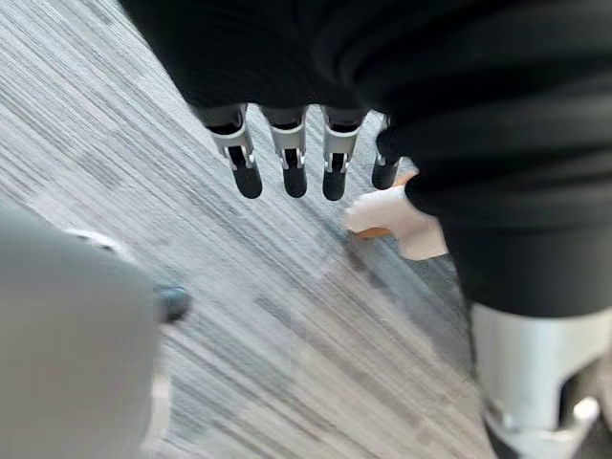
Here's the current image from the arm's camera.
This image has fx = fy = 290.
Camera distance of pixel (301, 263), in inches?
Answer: Its depth is about 21.2 in.
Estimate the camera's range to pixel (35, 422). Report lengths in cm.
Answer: About 10.8 cm.
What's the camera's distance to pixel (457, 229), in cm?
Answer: Somewhere near 6.8 cm.
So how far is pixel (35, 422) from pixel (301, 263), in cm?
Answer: They're about 43.9 cm apart.
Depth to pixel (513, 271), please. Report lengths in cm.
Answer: Approximately 6.5 cm.
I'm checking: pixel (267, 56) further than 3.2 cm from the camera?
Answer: Yes.
